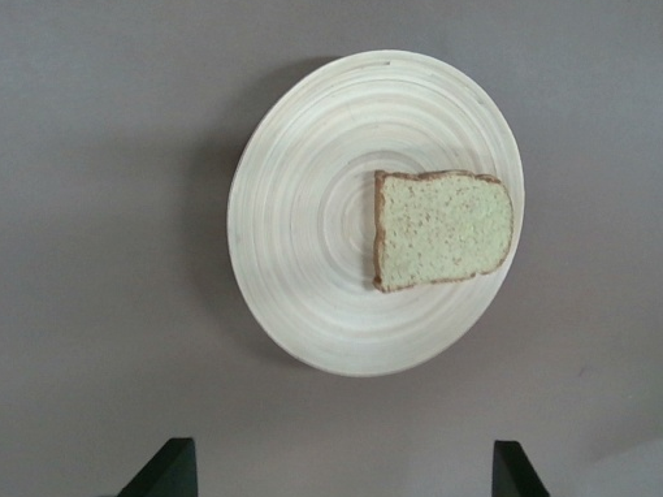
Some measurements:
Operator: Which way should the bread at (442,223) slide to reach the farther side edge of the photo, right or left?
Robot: left
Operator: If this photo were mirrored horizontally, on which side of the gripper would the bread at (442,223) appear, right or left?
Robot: left
